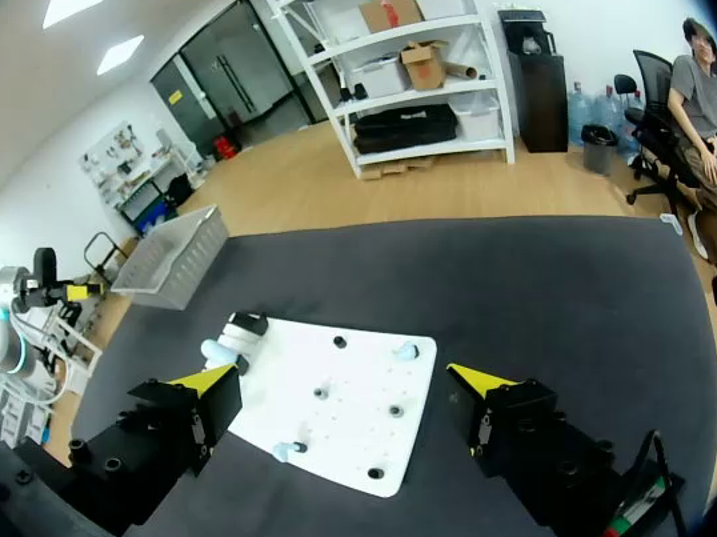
depth of the surface at (392, 435)
Measure in mm. A rough figure will do. Tell me briefly.
Answer:
218 mm, roughly.
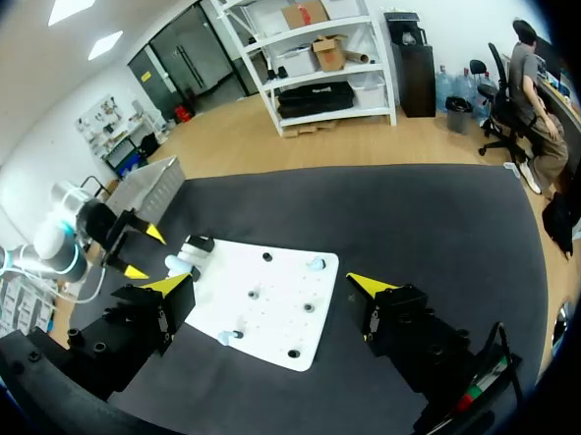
depth of the surface at (199, 45)
Measure in mm. A rough figure will do. Tell me briefly.
Answer:
2491 mm, roughly.
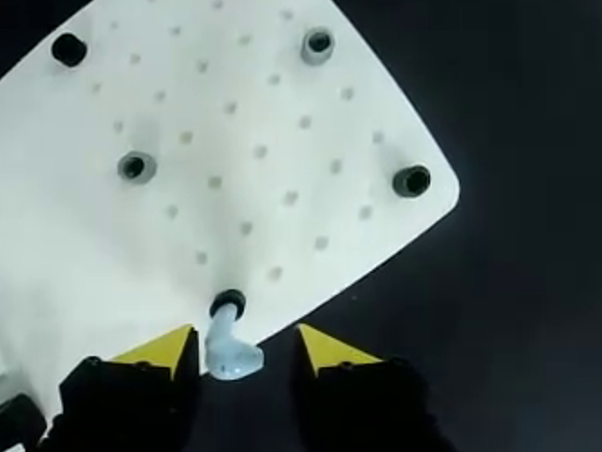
depth of the surface at (546, 196)
Measure in mm. A rough figure will do. Tell me briefly.
Answer:
155 mm, roughly.
